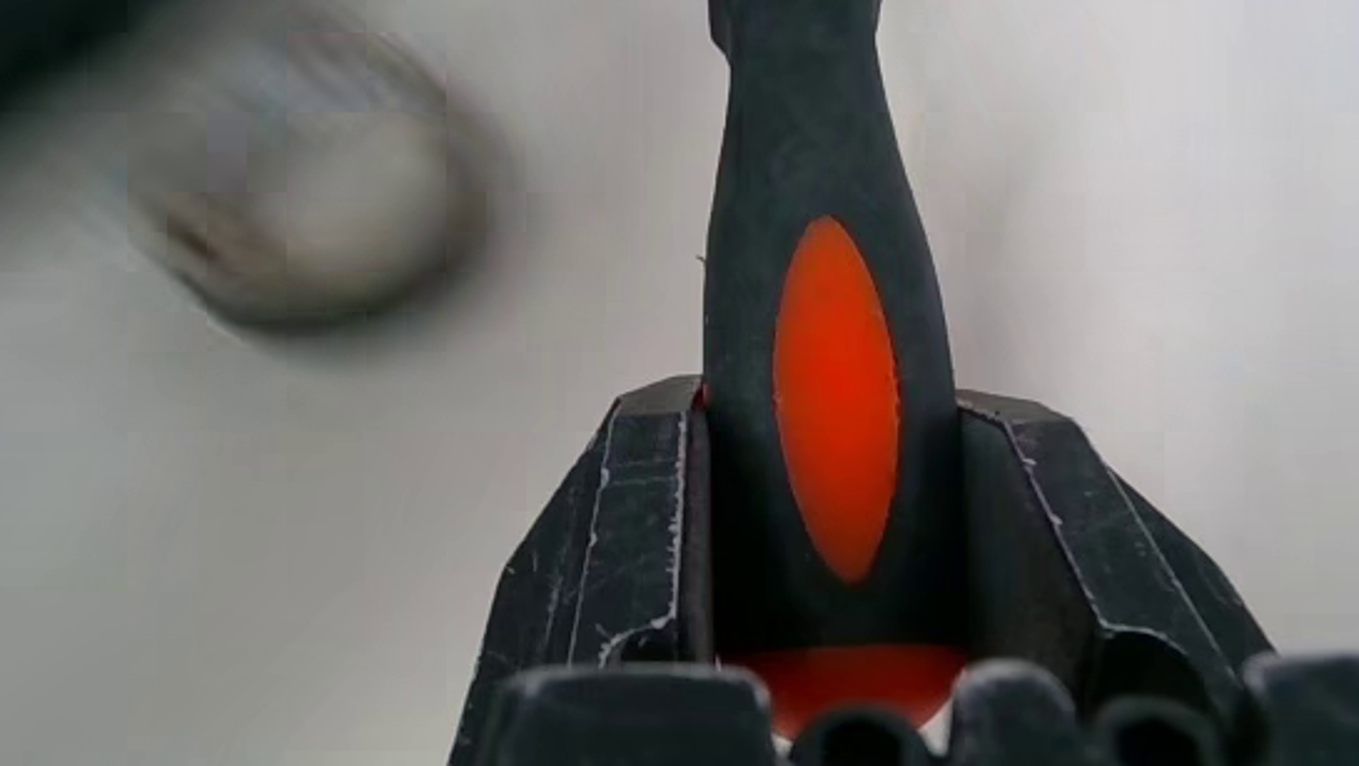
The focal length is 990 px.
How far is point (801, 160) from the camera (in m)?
0.091
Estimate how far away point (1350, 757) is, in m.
0.056
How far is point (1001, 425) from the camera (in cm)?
8.0
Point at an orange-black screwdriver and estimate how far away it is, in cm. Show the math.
Position in the image: (829, 373)
Edges: (707, 266), (929, 256)
Size in the image = sqrt((929 - 707)^2 + (266 - 256)^2) = 222 px
Physical size ≈ 2.0 cm
Distance from the camera = focal length * physical size / size in the image = 990 * 2.0 / 222 = 8.9 cm
